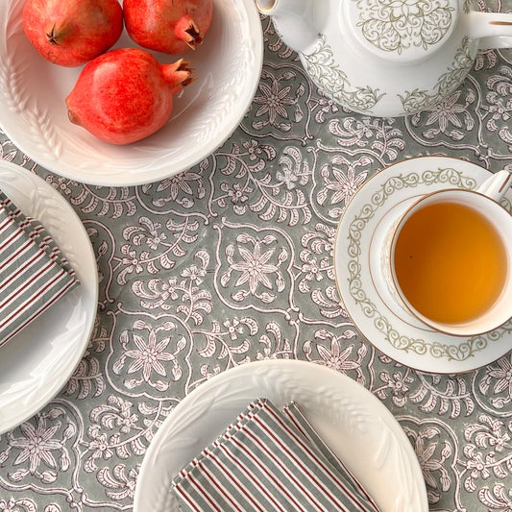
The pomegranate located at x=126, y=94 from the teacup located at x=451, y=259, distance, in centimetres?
It's about 24.8 cm.

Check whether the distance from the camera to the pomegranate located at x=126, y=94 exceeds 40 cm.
yes

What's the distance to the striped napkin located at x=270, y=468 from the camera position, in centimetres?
Roughly 61.6 cm from the viewpoint.

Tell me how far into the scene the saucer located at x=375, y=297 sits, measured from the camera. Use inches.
Maybe 25.2 in.

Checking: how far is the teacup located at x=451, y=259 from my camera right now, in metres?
The camera is 0.632 m from the teacup located at x=451, y=259.

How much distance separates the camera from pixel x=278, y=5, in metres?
Roughly 0.556 m from the viewpoint.

